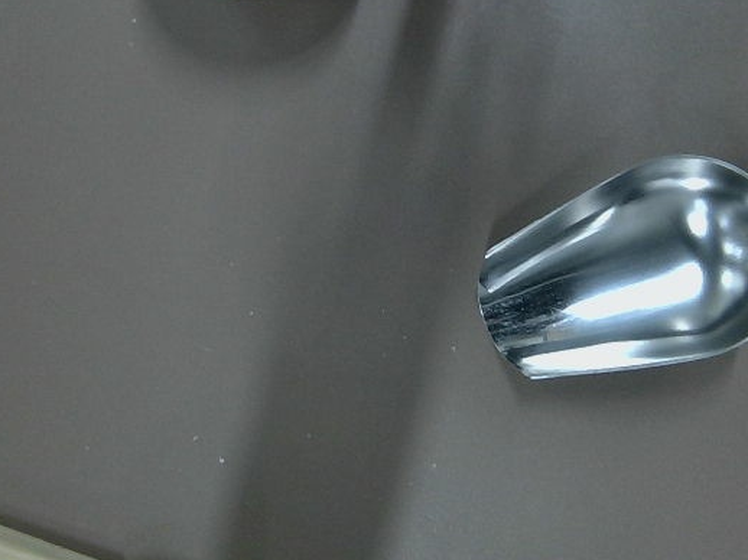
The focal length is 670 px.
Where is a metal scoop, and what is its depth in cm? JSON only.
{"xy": [663, 267], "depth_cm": 33.2}
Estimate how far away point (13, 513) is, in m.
0.383
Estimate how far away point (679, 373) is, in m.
0.350
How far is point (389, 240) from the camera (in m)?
0.371
